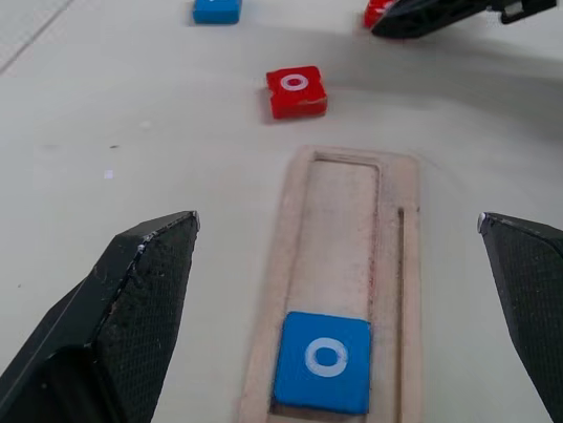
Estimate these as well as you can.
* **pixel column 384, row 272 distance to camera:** 165 mm.
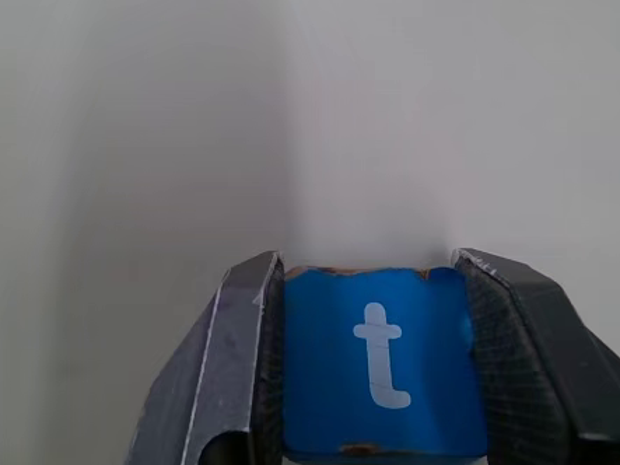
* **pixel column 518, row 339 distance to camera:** 74 mm.
